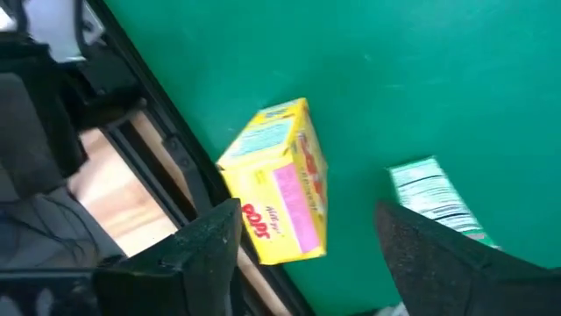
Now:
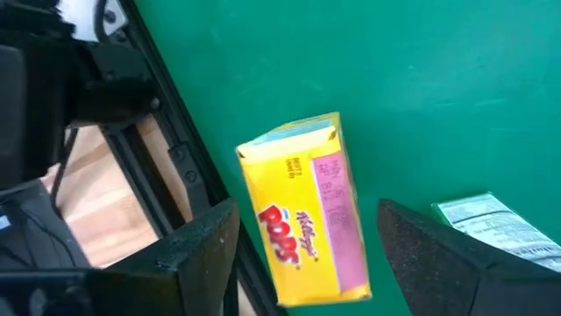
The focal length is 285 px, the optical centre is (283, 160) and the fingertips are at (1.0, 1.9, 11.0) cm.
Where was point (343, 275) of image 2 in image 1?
[303, 243]
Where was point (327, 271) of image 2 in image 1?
[291, 242]
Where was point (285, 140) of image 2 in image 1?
[252, 154]
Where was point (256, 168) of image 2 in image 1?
[234, 178]
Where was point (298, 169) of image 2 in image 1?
[263, 178]
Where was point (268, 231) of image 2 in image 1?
[248, 218]
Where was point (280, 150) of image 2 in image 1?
[249, 164]
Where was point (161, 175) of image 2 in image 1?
[158, 159]
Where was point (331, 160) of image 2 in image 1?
[286, 169]
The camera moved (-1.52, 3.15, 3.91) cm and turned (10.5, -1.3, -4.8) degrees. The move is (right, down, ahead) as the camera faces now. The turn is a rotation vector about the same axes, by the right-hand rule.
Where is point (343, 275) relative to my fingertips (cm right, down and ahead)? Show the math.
Same point in image 1: (303, 243)
Lens distortion: small
Without the rotation = (303, 243) rotated by (-10.5, 1.3, 4.8) degrees = (301, 306)
Disparity in x = 301 - 343 = -42 px
Pixels from centre = 301 - 283 = 18 px
Depth = (focal length × move right - pixels from centre × move ahead) / disparity = (285 × (-1.52) - 18 × 3.91) / (-42) = (-433.2 - 70.38) / (-42) = -503.58 / (-42) = 12.0 cm
Right of the camera = (x - centre x) × depth / focal length = (343 - 283) × 12.0 / 285 = 2.5 cm
Down from the camera = (y - centre y) × depth / focal length = (275 - 160) × 12.0 / 285 = 4.8 cm
From the fingertips = (right, down, depth) - fingertips = (2.5, 4.8, 12.0) - (1.0, 1.9, 11.0) = (1.5, 2.9, 1.0) cm
Between the fingers? no
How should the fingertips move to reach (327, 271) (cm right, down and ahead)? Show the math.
Same point in image 1: (291, 242)
Lens distortion: small
Without the rotation = (291, 242) rotated by (-10.5, 1.3, 4.8) degrees = (289, 303)
Disparity in x = 289 - 327 = -38 px
Pixels from centre = 289 - 283 = 6 px
Depth = (focal length × move right - pixels from centre × move ahead) / disparity = (285 × (-1.52) - 6 × 3.91) / (-38) = (-433.2 - 23.46) / (-38) = -456.66 / (-38) = 12.0 cm
Right of the camera = (x - centre x) × depth / focal length = (327 - 283) × 12.0 / 285 = 1.9 cm
Down from the camera = (y - centre y) × depth / focal length = (271 - 160) × 12.0 / 285 = 4.7 cm
From the fingertips = (right, down, depth) - fingertips = (1.9, 4.7, 12.0) - (1.0, 1.9, 11.0) = (0.9, 2.8, 1.0) cm
Between the fingers? no
